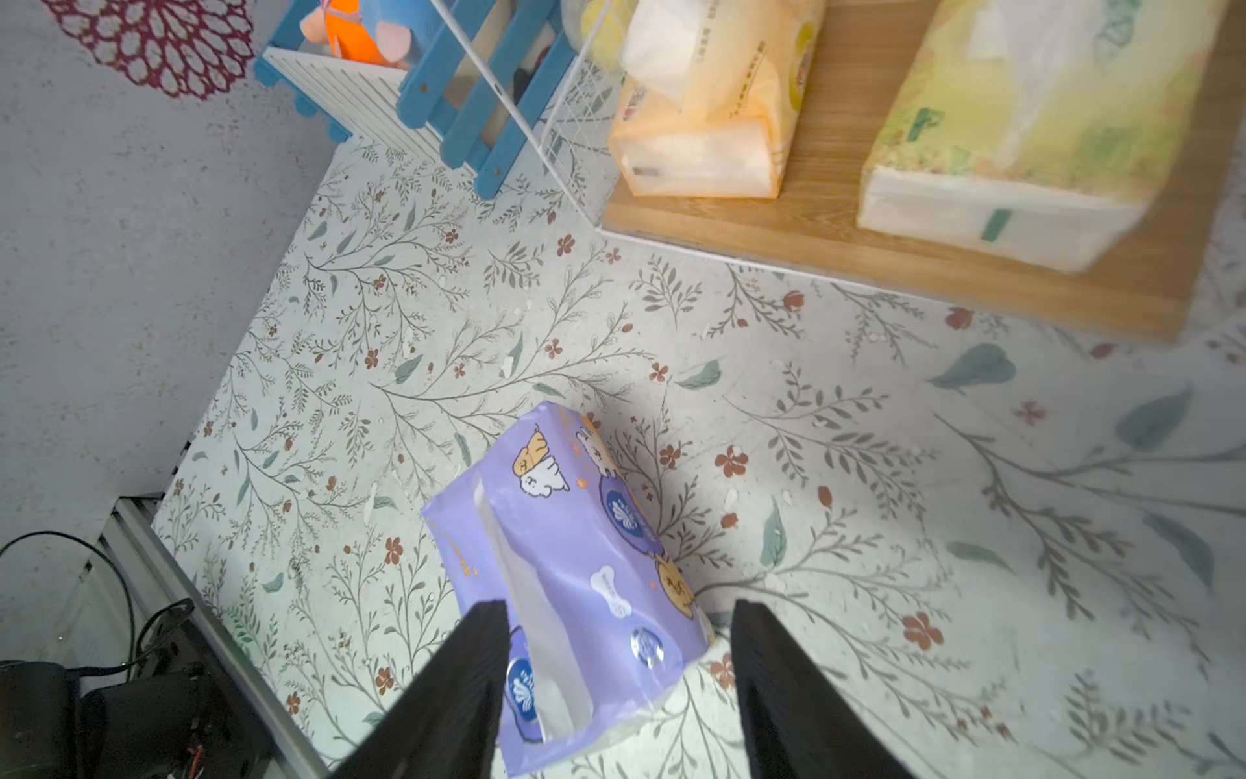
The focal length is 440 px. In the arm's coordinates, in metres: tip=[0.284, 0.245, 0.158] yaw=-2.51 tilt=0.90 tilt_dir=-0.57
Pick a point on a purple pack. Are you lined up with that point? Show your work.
Purple pack: pixel (542, 531)
Going straight down, the gripper lands at: (741, 586)
Gap right in the image ≈ -0.080 m
Gap up in the image ≈ 0.024 m
Image right, in the arm's axes = (cos(yaw), sin(yaw)) = (cos(-2.51), sin(-2.51)) = (-0.807, -0.590)
Image up, in the arm's axes = (-sin(yaw), cos(yaw)) = (0.590, -0.807)
Move = gap right × image right + gap up × image up = -0.080 × (-0.807, -0.590) + 0.024 × (0.590, -0.807) = (0.079, 0.028) m
New position = tip + move = (0.284, 0.245) + (0.079, 0.028) = (0.363, 0.273) m
Distance to move = √(0.079² + 0.028²) = 0.084 m
Lined up (within 0.02 m)? 0.084 ≥ 0.02, so no
